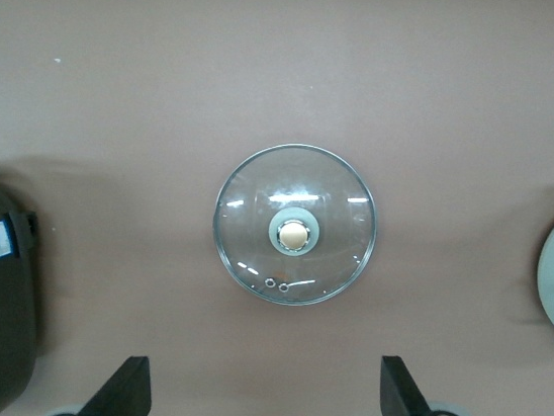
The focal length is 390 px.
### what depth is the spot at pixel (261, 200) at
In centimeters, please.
57.7 centimetres

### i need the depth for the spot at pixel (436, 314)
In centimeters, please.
58.4 centimetres

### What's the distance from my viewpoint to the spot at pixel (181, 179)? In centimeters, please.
57.9 centimetres

